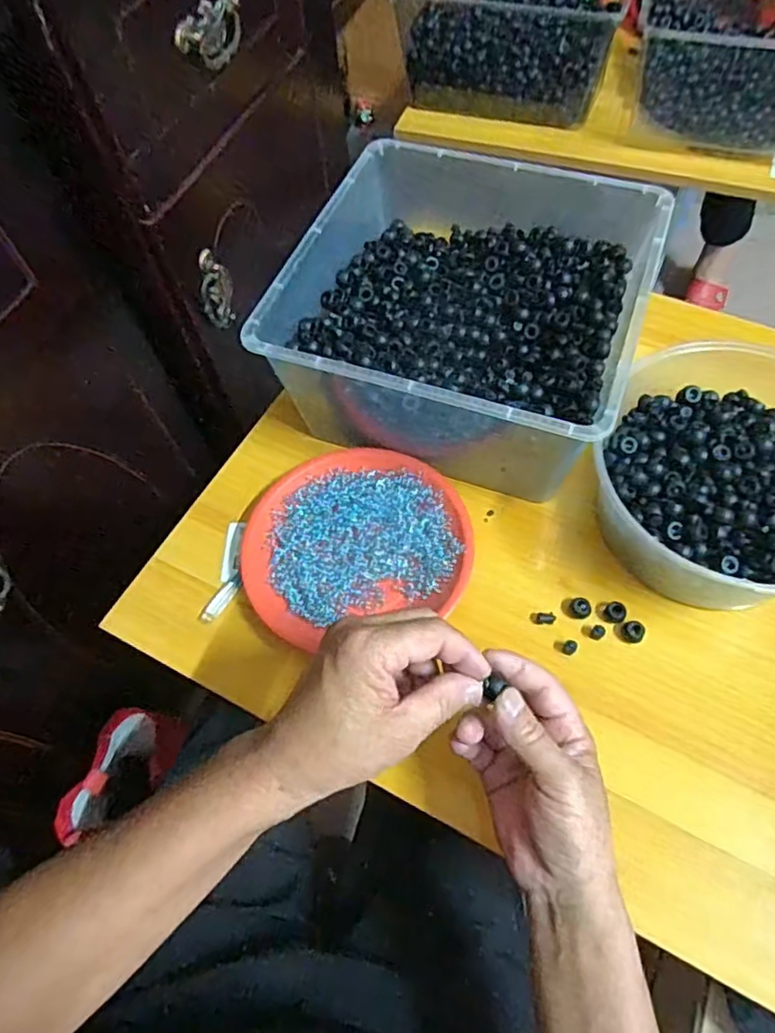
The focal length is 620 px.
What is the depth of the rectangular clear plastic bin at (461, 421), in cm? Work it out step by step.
Opposite edges: (245, 320), (615, 424)
Real size ≈ 36.3 cm
Size in pixels = √((615 − 245)² + (424 − 320)²) = 384 px
Distance = focal length × real size ÷ size in pixels = 620 × 36.3 ÷ 384 = 58.6 cm
